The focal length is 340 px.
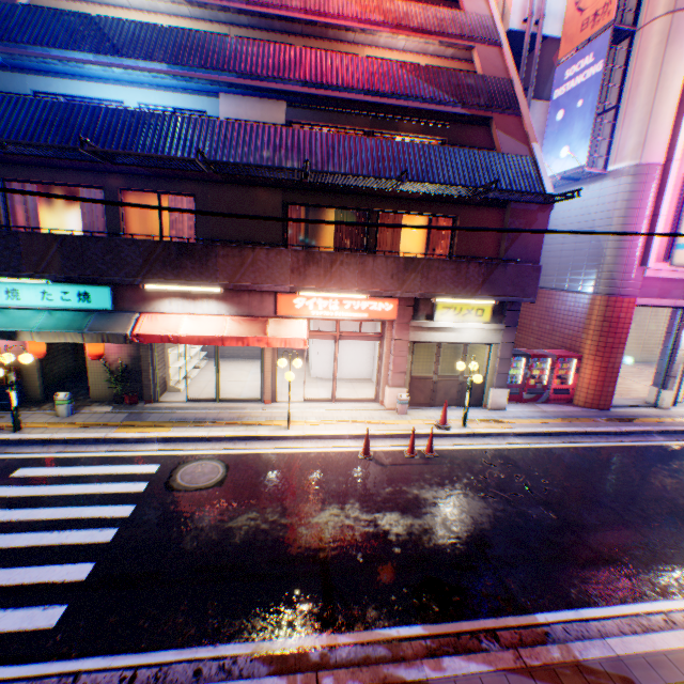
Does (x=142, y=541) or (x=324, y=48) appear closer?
(x=142, y=541)

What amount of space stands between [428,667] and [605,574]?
413cm

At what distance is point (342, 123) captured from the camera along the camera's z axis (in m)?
12.1

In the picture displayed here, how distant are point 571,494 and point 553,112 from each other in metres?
15.0

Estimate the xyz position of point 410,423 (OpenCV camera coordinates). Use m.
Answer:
(2.31, 2.74, 11.45)

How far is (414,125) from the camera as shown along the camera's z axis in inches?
491

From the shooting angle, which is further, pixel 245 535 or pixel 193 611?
pixel 245 535

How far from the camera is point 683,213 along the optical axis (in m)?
11.8

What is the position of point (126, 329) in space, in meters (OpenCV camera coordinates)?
(-6.41, -0.37, 10.17)

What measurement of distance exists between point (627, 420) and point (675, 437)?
4.51 ft

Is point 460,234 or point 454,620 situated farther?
point 460,234

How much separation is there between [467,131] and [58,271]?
14134 mm

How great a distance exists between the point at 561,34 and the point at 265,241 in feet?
49.4

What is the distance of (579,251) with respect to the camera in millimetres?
13938

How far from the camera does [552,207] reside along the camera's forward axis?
35.4ft

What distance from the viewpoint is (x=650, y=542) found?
280 inches

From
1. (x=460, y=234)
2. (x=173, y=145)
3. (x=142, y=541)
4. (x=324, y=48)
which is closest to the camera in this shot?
(x=142, y=541)

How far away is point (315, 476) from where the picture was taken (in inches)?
341

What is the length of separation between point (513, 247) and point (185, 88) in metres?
11.9

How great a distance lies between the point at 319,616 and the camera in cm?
522

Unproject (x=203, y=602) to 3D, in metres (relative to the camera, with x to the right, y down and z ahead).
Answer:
(-2.15, 4.05, 5.32)

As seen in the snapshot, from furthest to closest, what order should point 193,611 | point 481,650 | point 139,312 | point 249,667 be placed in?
point 139,312, point 193,611, point 481,650, point 249,667

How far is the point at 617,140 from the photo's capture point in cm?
1244
